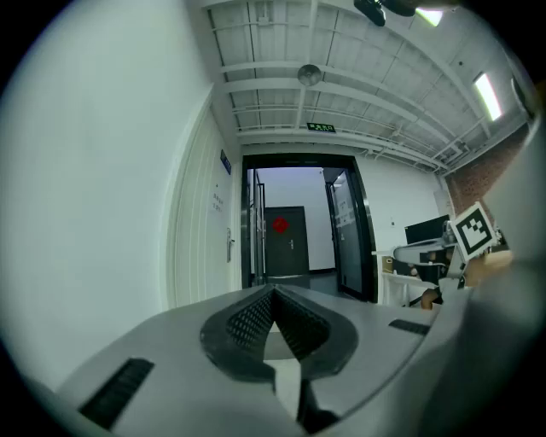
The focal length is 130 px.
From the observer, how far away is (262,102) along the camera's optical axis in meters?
1.295

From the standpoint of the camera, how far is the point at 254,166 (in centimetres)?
209.5

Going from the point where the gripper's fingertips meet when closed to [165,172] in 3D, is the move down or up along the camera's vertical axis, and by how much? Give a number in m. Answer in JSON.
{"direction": "up", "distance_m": 0.242}

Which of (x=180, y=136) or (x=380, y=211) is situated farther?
(x=380, y=211)

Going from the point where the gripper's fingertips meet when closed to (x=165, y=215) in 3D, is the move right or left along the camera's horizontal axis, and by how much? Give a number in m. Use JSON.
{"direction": "left", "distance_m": 0.418}

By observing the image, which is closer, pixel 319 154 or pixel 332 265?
pixel 319 154

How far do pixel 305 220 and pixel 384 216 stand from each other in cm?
277.6

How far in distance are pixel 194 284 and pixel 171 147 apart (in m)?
0.704

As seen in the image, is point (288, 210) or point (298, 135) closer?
point (298, 135)

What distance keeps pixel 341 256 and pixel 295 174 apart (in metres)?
3.516

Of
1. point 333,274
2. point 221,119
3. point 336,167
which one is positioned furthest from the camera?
point 333,274

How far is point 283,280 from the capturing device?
3.776m

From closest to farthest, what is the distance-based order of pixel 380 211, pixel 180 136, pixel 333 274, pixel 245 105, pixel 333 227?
pixel 180 136 → pixel 245 105 → pixel 380 211 → pixel 333 227 → pixel 333 274

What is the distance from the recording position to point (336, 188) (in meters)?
2.361

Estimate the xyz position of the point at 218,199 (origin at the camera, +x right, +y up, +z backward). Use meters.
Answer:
(-0.450, 0.168, -1.045)

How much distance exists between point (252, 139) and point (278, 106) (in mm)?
578

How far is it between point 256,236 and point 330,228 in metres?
3.491

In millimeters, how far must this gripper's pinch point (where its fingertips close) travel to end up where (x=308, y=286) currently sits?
3448

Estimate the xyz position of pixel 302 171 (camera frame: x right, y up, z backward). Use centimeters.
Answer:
(120.4, 183.7, -478.3)

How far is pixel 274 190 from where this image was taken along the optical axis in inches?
181.70

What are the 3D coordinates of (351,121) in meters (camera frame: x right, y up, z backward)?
(1.171, 1.421, -1.428)

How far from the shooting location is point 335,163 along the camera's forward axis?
6.629 ft

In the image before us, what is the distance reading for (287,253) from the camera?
413.5cm

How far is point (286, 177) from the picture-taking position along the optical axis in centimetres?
473.7

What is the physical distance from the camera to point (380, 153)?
1729mm

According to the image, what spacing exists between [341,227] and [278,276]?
2.674 meters

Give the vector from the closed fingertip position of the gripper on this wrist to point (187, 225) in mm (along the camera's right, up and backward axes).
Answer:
(-450, 17, -495)
